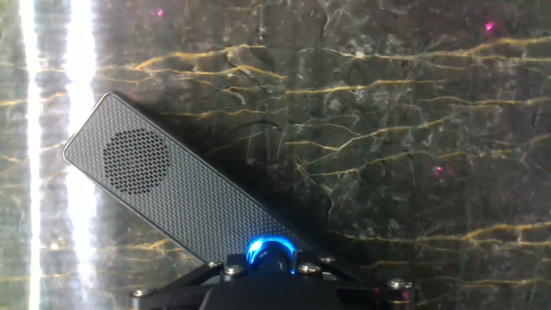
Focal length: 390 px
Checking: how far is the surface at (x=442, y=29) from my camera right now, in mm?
I'd estimate 308 mm.
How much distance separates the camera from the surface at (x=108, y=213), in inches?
It's roughly 12.4 in from the lens.
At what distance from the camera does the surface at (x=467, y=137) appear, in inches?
12.4 in or so.
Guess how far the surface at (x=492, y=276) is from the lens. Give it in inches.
The depth is 12.8 in.
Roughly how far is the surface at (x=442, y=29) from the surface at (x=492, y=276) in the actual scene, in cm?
roughly 20.7 cm
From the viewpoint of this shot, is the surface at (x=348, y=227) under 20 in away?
Yep
